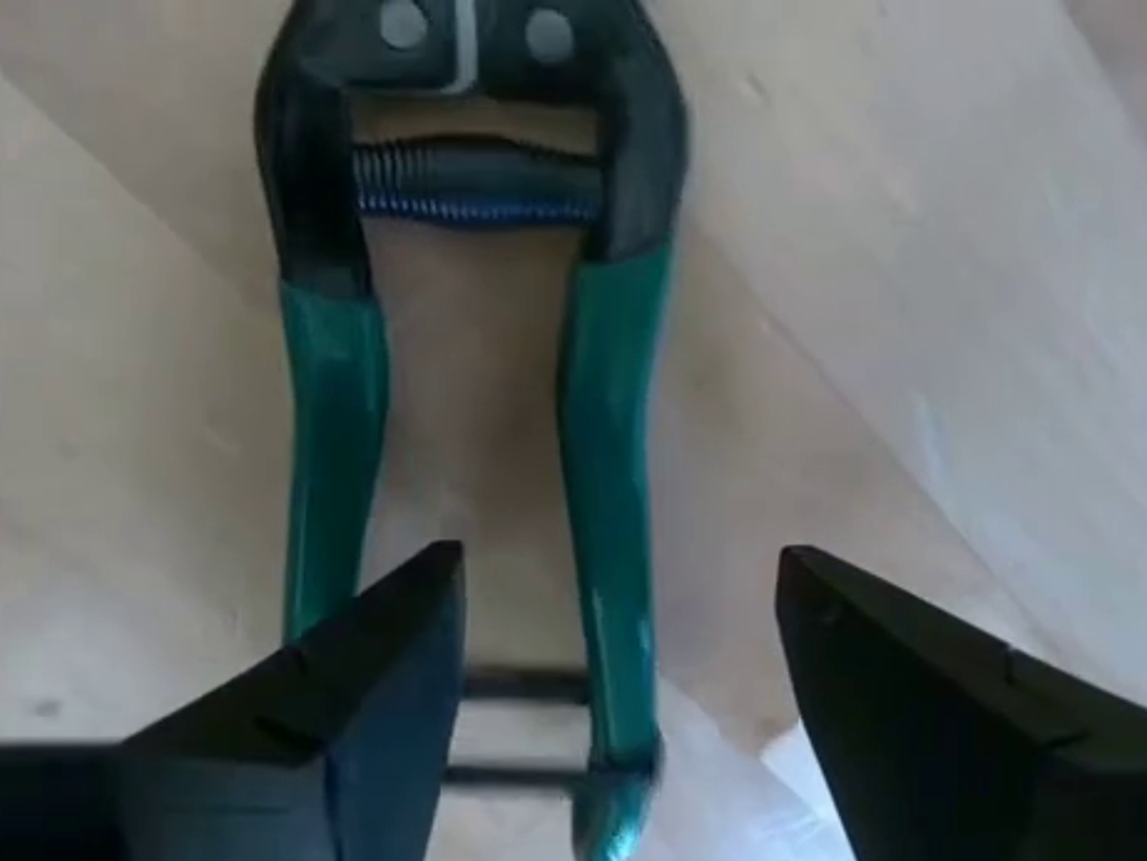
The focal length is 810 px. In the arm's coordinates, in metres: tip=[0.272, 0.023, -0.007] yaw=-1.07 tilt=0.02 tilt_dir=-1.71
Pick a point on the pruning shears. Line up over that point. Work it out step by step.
Pruning shears: pixel (613, 399)
Spot straight below the gripper: (634, 579)
Offset right in the image ≈ -0.004 m
Offset up in the image ≈ 0.026 m
Image right, in the arm's axes = (cos(yaw), sin(yaw)) = (cos(-1.07), sin(-1.07)) = (0.480, -0.877)
Image up, in the arm's axes = (-sin(yaw), cos(yaw)) = (0.877, 0.480)
Move = offset right × image right + offset up × image up = -0.004 × (0.480, -0.877) + 0.026 × (0.877, 0.480) = (0.021, 0.016) m
New position = tip + move = (0.272, 0.023) + (0.021, 0.016) = (0.293, 0.039) m
Distance to move = √(0.021² + 0.016²) = 0.026 m
Lined up already (within 0.02 m)? 0.026 ≥ 0.02, so no
